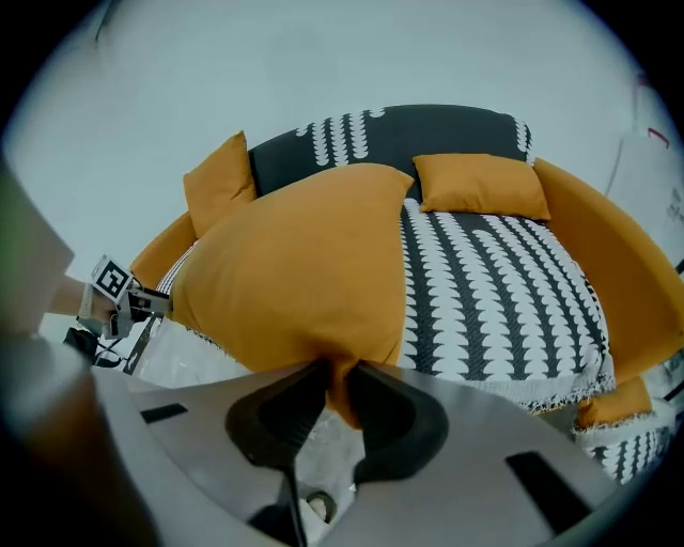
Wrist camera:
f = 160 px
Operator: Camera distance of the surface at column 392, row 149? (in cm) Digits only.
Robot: 39.5
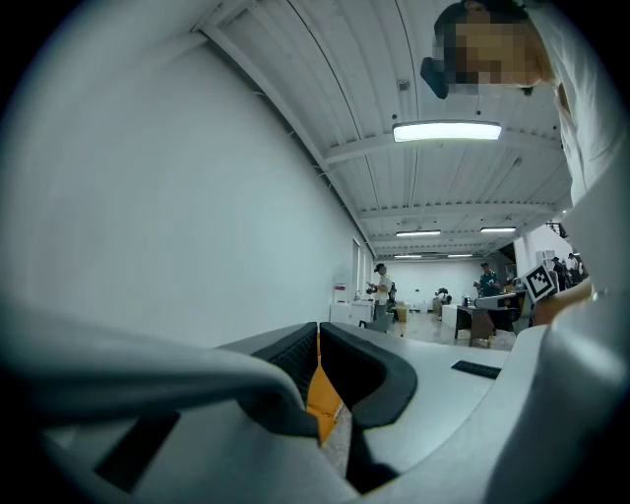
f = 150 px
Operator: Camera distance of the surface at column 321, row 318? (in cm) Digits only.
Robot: 190.8
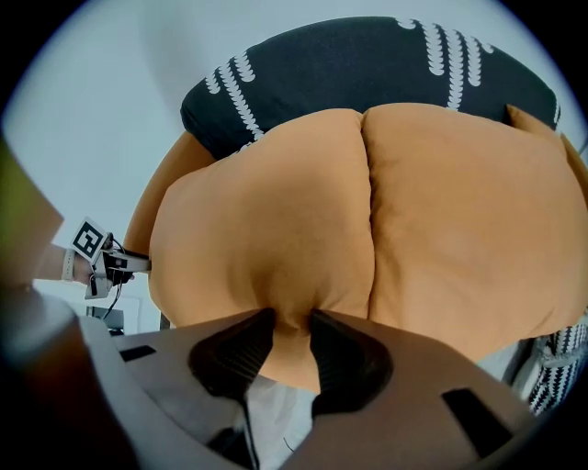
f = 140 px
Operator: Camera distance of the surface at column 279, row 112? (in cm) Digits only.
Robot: 35.1
